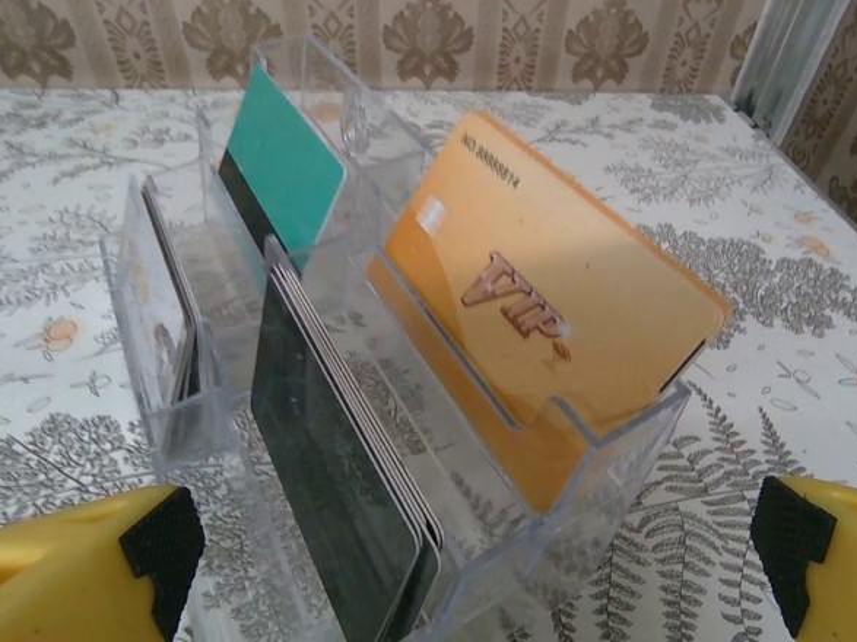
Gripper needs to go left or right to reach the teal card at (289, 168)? left
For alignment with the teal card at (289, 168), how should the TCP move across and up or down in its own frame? left: 5.9 centimeters, up: 3.0 centimeters
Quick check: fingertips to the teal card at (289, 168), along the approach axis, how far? about 11.3 centimeters
